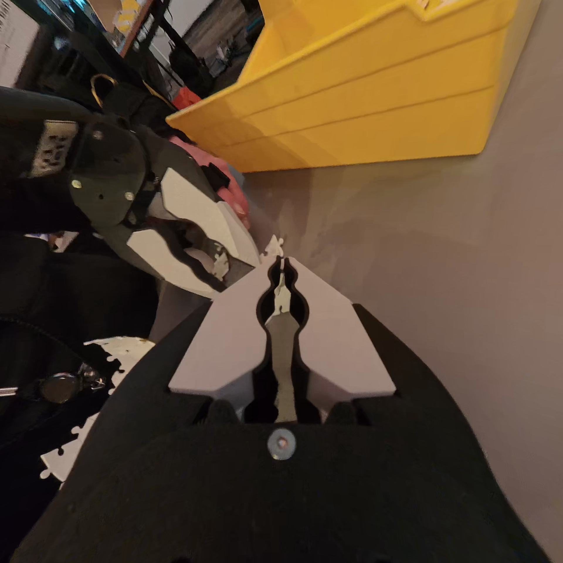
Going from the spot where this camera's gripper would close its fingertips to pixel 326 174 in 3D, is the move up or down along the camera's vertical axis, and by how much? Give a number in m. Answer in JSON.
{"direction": "up", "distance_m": 0.090}

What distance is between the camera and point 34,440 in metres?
0.221

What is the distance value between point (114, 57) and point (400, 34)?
4.831 ft

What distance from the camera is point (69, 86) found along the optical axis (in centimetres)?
87.1

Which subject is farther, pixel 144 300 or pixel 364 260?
pixel 144 300

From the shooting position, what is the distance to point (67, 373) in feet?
0.762

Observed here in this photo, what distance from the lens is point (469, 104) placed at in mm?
126

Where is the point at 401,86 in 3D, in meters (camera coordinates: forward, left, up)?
(0.128, -0.065, 0.106)

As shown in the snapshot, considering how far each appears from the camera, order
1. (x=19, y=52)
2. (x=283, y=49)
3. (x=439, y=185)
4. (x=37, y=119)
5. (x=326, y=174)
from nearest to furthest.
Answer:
(x=37, y=119), (x=439, y=185), (x=326, y=174), (x=283, y=49), (x=19, y=52)

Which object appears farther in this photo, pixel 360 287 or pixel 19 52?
pixel 19 52

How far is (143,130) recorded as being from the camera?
162mm

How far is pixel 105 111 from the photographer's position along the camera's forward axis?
961 mm

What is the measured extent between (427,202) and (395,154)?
0.156ft

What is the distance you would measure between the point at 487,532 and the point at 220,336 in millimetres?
72

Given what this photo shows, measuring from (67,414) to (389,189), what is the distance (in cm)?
35.6

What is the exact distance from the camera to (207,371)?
0.068 m

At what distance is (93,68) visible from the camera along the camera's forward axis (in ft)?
3.107

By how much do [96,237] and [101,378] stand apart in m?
0.322

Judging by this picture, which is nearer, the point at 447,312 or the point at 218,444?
the point at 218,444

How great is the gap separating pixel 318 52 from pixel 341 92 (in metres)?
0.027

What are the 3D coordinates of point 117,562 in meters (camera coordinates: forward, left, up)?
(0.036, 0.025, -0.043)

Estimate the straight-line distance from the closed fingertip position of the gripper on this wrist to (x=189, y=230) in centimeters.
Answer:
23.3

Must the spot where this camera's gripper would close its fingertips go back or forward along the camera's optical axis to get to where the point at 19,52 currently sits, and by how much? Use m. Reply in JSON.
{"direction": "forward", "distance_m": 0.283}

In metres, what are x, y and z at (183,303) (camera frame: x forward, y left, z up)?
(0.305, 0.127, -0.028)

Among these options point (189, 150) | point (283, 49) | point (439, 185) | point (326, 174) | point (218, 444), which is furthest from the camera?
point (283, 49)

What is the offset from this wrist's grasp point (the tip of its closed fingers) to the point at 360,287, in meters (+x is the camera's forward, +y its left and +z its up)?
(0.022, -0.058, -0.019)

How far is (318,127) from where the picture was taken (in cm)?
18.3
